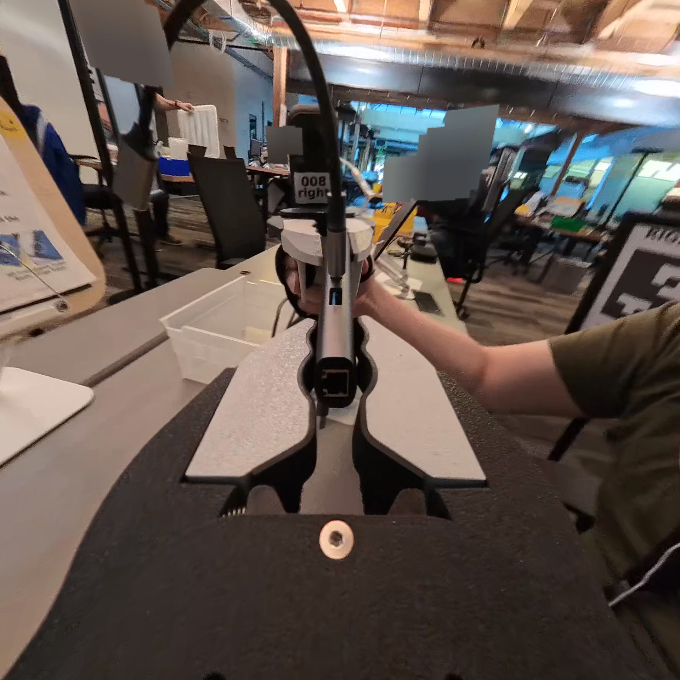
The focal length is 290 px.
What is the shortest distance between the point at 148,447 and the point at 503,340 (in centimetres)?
261.5

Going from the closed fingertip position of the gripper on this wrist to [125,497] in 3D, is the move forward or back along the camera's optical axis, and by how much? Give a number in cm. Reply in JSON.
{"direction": "back", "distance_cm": 8.6}

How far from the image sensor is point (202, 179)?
1193 millimetres

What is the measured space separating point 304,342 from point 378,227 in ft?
5.743

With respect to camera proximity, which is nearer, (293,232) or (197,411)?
(197,411)

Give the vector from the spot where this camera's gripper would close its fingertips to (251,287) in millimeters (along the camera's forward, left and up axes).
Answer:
(409, 171, 93)

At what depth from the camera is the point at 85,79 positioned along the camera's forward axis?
4.240 feet

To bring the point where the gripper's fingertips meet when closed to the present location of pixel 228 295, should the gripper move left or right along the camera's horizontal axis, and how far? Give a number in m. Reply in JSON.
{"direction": "left", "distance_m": 0.198}

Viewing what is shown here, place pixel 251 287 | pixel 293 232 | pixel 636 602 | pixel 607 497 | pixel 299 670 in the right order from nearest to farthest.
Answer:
pixel 299 670 < pixel 293 232 < pixel 636 602 < pixel 607 497 < pixel 251 287

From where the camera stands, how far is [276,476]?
0.219 feet

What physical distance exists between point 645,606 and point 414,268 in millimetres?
1171

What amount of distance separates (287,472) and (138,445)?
1.143 feet

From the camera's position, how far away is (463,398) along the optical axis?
0.084m

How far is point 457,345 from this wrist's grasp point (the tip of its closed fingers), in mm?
307

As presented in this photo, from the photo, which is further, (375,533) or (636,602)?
(636,602)

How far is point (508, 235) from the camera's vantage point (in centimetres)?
425.3

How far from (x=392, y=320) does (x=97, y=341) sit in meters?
0.487

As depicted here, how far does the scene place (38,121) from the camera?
85.26 inches

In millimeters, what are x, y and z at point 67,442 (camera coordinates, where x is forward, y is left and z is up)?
(318, 303, -114)

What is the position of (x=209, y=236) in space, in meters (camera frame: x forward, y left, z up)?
(3.823, 1.744, 1.393)

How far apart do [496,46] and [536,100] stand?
110.3 centimetres

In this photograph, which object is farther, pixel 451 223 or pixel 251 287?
pixel 451 223

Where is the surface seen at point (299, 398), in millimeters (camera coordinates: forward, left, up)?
(83, 12, -17)

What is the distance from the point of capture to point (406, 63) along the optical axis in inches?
191.44

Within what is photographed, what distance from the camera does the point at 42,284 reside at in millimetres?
290

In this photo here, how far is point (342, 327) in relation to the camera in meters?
0.107

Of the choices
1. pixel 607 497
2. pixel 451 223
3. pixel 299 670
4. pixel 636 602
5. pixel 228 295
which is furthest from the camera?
pixel 451 223
